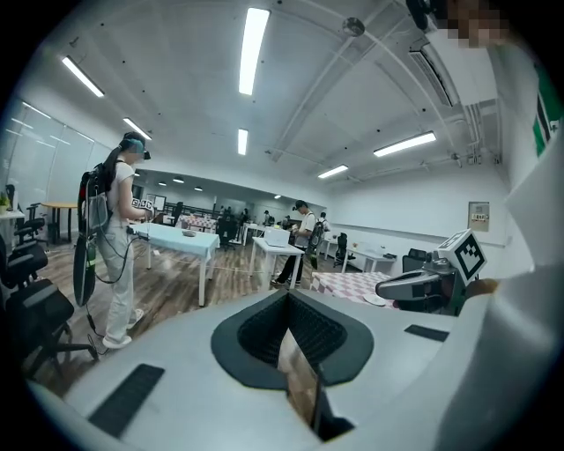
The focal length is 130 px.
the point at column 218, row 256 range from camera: 296 cm.
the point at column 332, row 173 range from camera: 362 cm.
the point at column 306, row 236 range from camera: 232 cm.
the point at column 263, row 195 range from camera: 564 cm.
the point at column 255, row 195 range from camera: 556 cm.
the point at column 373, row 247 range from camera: 313 cm.
